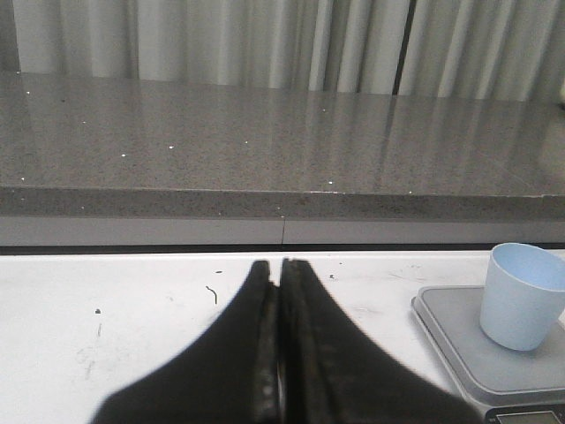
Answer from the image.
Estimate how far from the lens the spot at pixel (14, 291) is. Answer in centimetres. 50 centimetres
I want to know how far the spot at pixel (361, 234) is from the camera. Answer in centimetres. 62 centimetres
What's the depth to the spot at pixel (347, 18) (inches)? 45 inches
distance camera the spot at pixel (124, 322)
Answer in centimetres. 47 centimetres
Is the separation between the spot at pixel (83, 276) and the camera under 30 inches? Yes
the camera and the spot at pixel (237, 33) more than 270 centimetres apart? No
